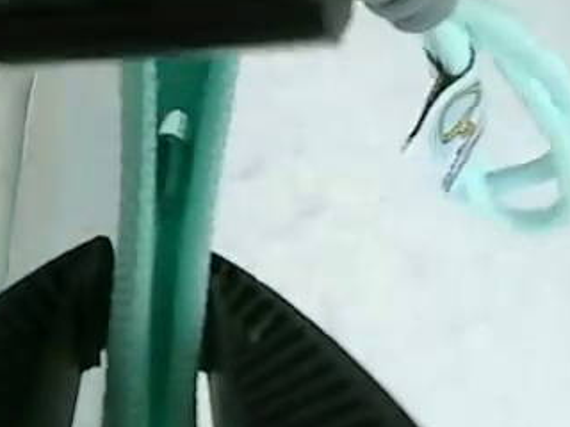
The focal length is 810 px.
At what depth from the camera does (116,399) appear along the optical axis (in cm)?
12.6

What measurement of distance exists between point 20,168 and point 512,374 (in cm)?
25.6

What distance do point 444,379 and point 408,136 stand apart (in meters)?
0.114

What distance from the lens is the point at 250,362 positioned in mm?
108

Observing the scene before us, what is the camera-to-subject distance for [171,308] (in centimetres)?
12.7

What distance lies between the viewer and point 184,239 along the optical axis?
0.127 m

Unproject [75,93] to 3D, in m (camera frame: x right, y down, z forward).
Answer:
(-0.080, -0.046, 0.302)

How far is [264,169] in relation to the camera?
34.7 cm

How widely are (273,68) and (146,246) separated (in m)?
0.231

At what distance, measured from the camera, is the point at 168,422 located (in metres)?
0.128

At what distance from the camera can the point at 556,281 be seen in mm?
428

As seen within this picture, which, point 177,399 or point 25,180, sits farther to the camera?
point 25,180

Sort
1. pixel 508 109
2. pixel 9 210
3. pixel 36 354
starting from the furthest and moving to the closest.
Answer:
pixel 508 109 → pixel 9 210 → pixel 36 354

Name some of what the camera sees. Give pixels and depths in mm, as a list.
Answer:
- table [501, 128]: 405 mm

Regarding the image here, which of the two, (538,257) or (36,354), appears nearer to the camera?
(36,354)

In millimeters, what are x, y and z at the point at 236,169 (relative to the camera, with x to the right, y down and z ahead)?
(-20, -18, 340)

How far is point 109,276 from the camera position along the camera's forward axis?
12.9 centimetres

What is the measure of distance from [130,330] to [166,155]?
0.091 feet
